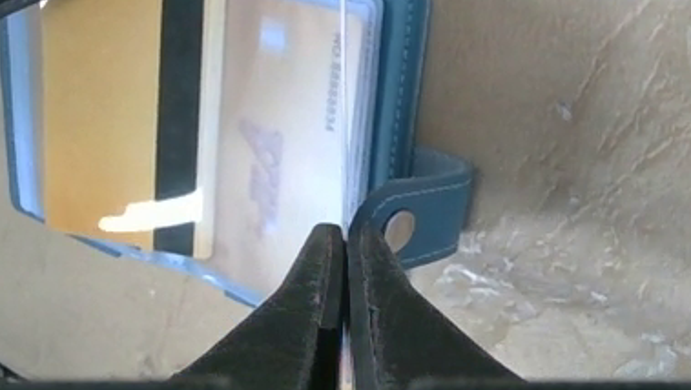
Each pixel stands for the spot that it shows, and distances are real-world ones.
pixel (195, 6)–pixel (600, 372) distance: 13.7 centimetres
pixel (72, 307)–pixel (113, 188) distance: 8.7 centimetres
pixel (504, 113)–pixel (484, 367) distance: 10.7 centimetres
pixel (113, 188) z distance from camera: 24.2 centimetres
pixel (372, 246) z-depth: 12.6 centimetres
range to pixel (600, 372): 18.6 centimetres
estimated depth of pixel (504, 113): 18.0 centimetres
